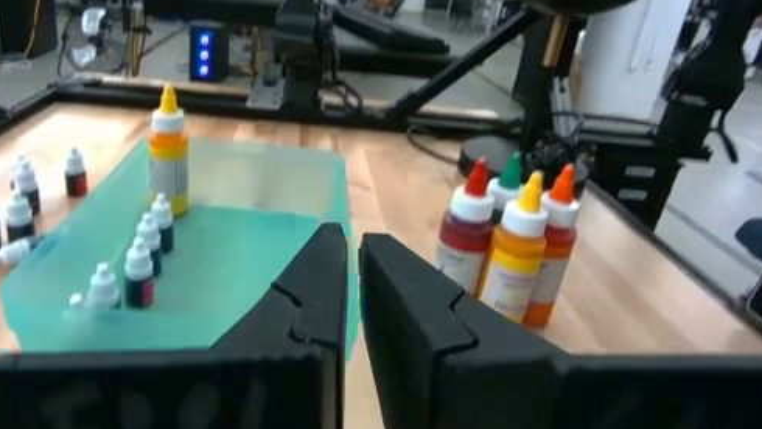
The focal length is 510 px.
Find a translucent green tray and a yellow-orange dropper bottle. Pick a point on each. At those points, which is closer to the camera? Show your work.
Translucent green tray: at (268, 188), depth ≈ 54.4 cm
Yellow-orange dropper bottle: at (506, 279), depth ≈ 37.6 cm
Depths: 37.6 < 54.4
Closer to the camera: yellow-orange dropper bottle
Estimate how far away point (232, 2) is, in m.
1.51
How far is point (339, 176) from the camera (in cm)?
51.4
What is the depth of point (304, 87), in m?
0.85
